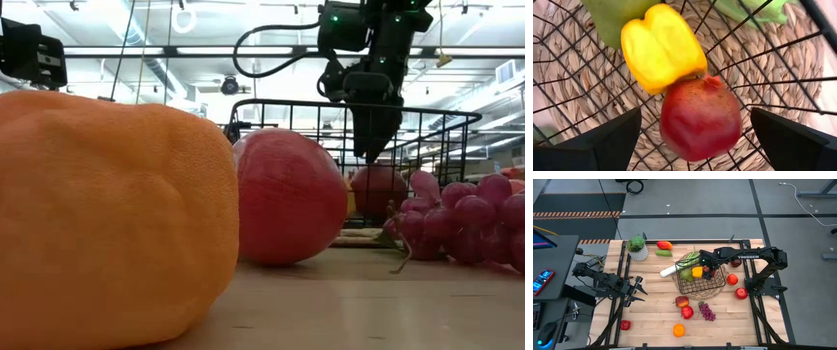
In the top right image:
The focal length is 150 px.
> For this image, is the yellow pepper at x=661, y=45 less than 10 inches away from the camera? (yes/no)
Yes
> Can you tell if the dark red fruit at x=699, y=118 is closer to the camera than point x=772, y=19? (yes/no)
Yes
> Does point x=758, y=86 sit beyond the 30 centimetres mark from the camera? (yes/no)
No
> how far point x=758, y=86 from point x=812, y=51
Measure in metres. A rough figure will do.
0.09 metres
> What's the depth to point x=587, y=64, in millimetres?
202 millimetres
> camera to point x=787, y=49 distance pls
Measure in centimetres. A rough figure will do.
21 centimetres
